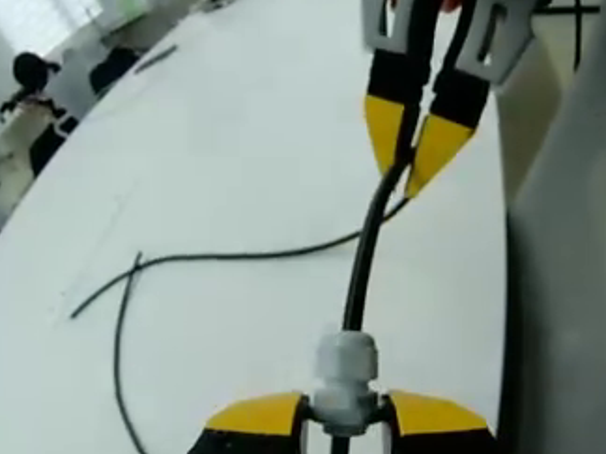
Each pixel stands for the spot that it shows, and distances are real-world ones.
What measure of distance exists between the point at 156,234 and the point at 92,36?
2.807m

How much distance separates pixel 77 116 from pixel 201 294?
1.339 metres

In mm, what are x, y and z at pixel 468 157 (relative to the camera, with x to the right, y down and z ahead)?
(170, -71, 379)

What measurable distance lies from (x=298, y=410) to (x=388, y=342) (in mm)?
211

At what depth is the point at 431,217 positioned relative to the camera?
1.159 feet

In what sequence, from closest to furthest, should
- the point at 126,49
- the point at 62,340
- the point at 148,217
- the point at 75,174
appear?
1. the point at 62,340
2. the point at 148,217
3. the point at 75,174
4. the point at 126,49

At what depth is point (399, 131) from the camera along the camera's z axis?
0.171 m

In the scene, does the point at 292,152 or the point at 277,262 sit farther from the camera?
the point at 292,152

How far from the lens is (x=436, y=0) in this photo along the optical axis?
0.487 ft

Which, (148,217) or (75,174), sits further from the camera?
(75,174)

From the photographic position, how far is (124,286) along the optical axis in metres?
0.475

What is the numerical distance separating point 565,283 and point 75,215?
0.766m

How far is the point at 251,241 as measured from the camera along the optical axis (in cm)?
42.9

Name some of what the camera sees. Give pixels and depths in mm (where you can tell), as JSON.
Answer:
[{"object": "gland", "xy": [346, 378], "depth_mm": 111}, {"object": "cable", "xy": [371, 232]}]

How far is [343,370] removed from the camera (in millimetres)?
112

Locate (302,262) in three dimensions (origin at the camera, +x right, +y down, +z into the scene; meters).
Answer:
(-0.001, 0.034, 0.383)

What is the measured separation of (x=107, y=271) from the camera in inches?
20.20

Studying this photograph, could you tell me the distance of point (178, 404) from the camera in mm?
334
